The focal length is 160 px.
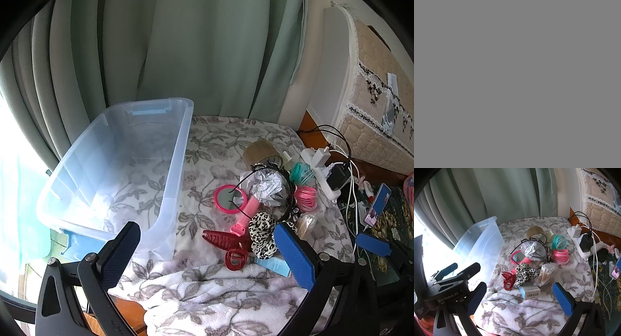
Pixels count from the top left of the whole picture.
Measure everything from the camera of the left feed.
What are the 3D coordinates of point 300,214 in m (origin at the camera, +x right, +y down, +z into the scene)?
(0.231, 0.092, 0.330)

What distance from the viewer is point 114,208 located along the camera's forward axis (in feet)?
1.106

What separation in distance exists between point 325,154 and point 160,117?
479 millimetres

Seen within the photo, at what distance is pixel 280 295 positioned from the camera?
6.78 inches

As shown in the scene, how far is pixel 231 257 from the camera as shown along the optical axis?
0.251m

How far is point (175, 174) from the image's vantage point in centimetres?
20.6

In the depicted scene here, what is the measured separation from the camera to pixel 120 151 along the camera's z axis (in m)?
0.434

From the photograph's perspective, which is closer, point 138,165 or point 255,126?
point 138,165

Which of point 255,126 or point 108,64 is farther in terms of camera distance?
point 255,126

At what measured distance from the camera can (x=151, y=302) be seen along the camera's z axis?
196 millimetres

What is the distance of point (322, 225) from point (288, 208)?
0.121 metres

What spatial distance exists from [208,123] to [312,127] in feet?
1.372

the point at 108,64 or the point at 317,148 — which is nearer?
the point at 108,64

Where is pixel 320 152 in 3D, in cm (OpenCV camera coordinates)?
(33.9, -7.3, 37.9)

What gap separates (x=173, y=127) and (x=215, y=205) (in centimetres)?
23.4

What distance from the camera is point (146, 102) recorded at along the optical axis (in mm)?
357

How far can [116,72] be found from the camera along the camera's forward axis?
34.7cm
